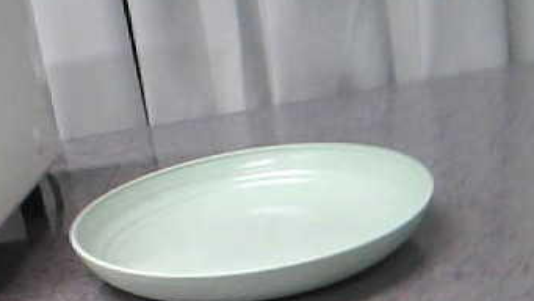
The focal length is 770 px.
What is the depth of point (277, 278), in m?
0.340
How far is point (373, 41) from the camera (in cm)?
71.7
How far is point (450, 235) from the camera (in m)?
0.403
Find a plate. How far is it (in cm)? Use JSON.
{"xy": [257, 224], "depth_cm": 45.2}
